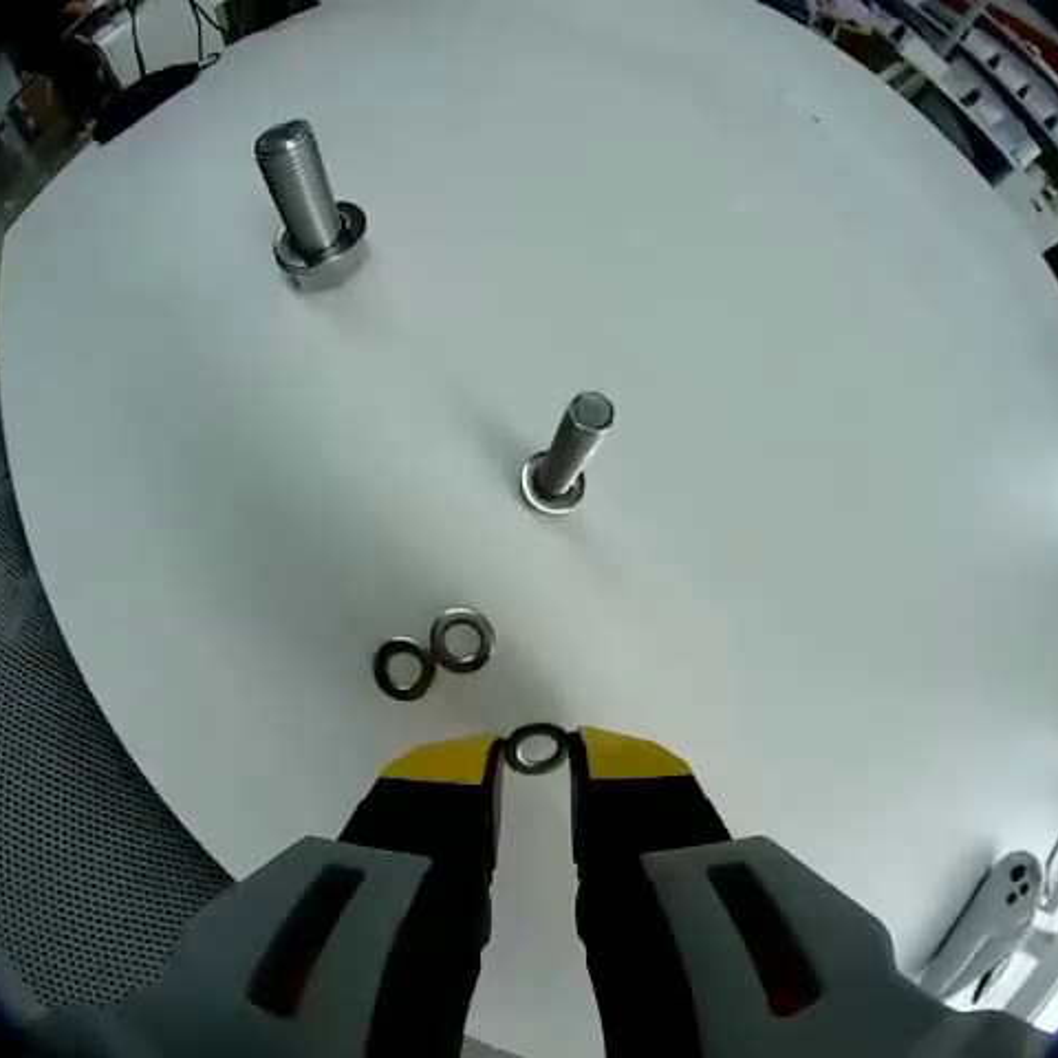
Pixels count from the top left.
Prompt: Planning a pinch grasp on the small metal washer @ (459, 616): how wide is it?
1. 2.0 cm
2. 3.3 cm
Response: 1

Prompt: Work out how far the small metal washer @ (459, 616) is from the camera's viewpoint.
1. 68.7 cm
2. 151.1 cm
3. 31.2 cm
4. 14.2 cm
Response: 4

